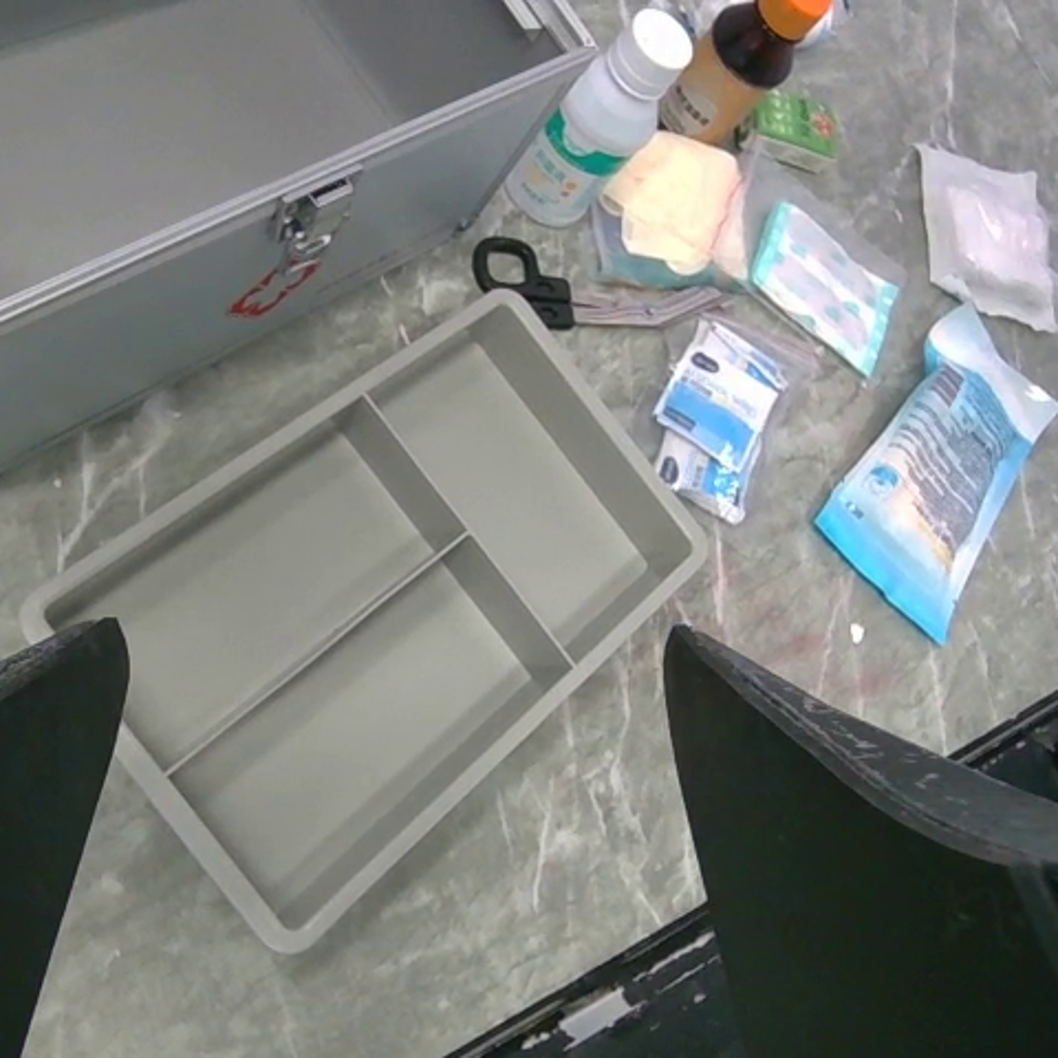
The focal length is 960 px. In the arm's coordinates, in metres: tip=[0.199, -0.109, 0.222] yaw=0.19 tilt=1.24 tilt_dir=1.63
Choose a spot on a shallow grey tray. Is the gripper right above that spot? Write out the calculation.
Shallow grey tray: pixel (371, 600)
Going straight down, the gripper lands at: (196, 759)
Error right in the picture ≈ 0.062 m
Error up in the picture ≈ 0.063 m
Picture right, in the arm's axes = (cos(yaw), sin(yaw)) = (cos(0.19), sin(0.19)) = (0.982, 0.189)
Picture up, in the arm's axes = (-sin(yaw), cos(yaw)) = (-0.189, 0.982)
Move = error right · picture right + error up · picture up = 0.062 · (0.982, 0.189) + 0.063 · (-0.189, 0.982) = (0.049, 0.074) m
New position = tip + move = (0.199, -0.109) + (0.049, 0.074) = (0.248, -0.035) m
Length of the move = √(0.049² + 0.074²) = 0.089 m
Lined up (within 0.02 m)? 0.089 ≥ 0.02, so no
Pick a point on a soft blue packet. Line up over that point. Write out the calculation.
Soft blue packet: pixel (909, 512)
Going straight down, the gripper lands at: (196, 759)
Error right in the picture ≈ 0.343 m
Error up in the picture ≈ 0.136 m
Picture right, in the arm's axes = (cos(yaw), sin(yaw)) = (cos(0.19), sin(0.19)) = (0.982, 0.189)
Picture up, in the arm's axes = (-sin(yaw), cos(yaw)) = (-0.189, 0.982)
Move = error right · picture right + error up · picture up = 0.343 · (0.982, 0.189) + 0.136 · (-0.189, 0.982) = (0.311, 0.198) m
New position = tip + move = (0.199, -0.109) + (0.311, 0.198) = (0.510, 0.089) m
Length of the move = √(0.311² + 0.198²) = 0.369 m
Lined up before moving (within 0.02 m)? 0.369 ≥ 0.02, so no
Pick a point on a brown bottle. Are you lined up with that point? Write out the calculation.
Brown bottle: pixel (746, 49)
Going straight down, the gripper lands at: (196, 759)
Error right in the picture ≈ 0.212 m
Error up in the picture ≈ 0.326 m
Picture right, in the arm's axes = (cos(yaw), sin(yaw)) = (cos(0.19), sin(0.19)) = (0.982, 0.189)
Picture up, in the arm's axes = (-sin(yaw), cos(yaw)) = (-0.189, 0.982)
Move = error right · picture right + error up · picture up = 0.212 · (0.982, 0.189) + 0.326 · (-0.189, 0.982) = (0.147, 0.360) m
New position = tip + move = (0.199, -0.109) + (0.147, 0.360) = (0.346, 0.251) m
Length of the move = √(0.147² + 0.360²) = 0.389 m
Lined up (within 0.02 m)? 0.389 ≥ 0.02, so no
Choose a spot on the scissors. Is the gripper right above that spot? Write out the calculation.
Scissors: pixel (571, 309)
Going straight down, the gripper lands at: (196, 759)
Error right in the picture ≈ 0.154 m
Error up in the picture ≈ 0.212 m
Picture right, in the arm's axes = (cos(yaw), sin(yaw)) = (cos(0.19), sin(0.19)) = (0.982, 0.189)
Picture up, in the arm's axes = (-sin(yaw), cos(yaw)) = (-0.189, 0.982)
Move = error right · picture right + error up · picture up = 0.154 · (0.982, 0.189) + 0.212 · (-0.189, 0.982) = (0.111, 0.237) m
New position = tip + move = (0.199, -0.109) + (0.111, 0.237) = (0.310, 0.128) m
Length of the move = √(0.111² + 0.237²) = 0.262 m
Lined up (within 0.02 m)? 0.262 ≥ 0.02, so no
